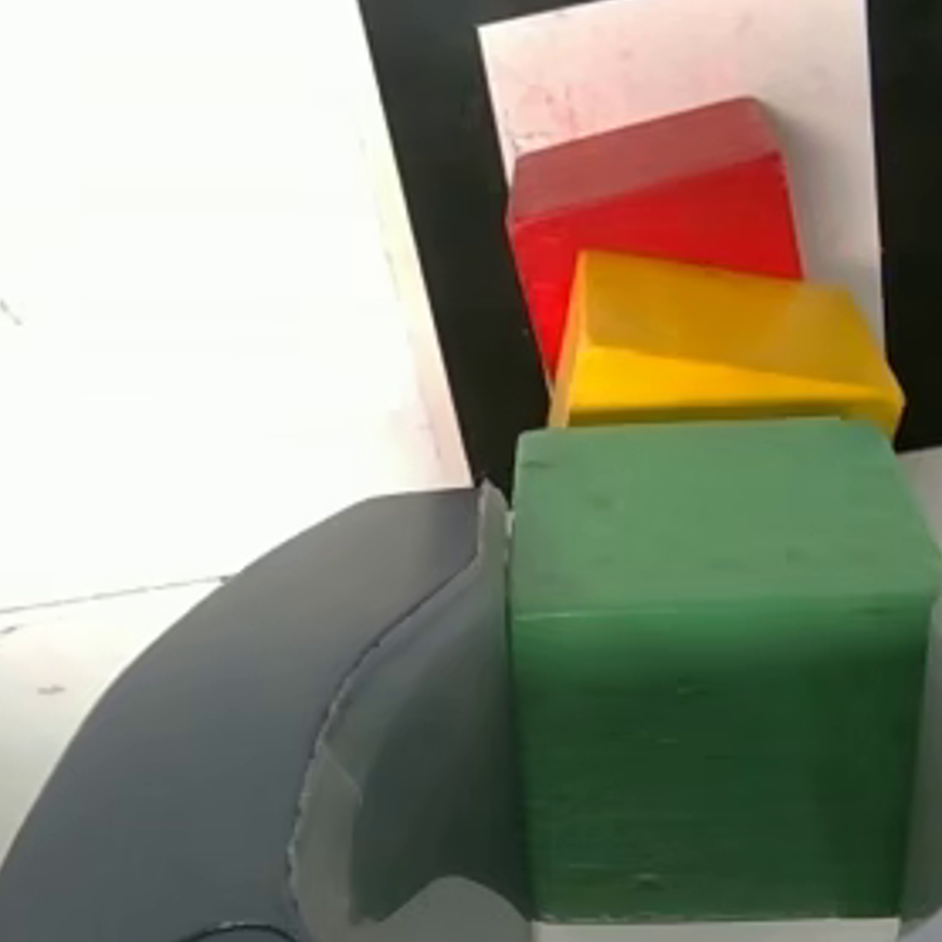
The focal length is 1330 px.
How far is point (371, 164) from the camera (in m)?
0.226
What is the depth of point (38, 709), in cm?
29.2
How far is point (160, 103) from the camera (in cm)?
22.2
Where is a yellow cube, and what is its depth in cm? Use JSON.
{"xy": [669, 337], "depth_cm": 16.3}
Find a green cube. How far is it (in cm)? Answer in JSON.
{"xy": [781, 774], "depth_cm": 11.9}
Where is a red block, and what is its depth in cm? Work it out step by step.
Pixel: (686, 184)
Edges: (520, 268), (788, 195)
Size in the image = sqrt((788 - 520)^2 + (268 - 195)^2) = 278 px
Actual size: about 3.9 cm
Distance from the camera = focal length * actual size / size in the image = 1330 * 3.9 / 278 = 18.7 cm
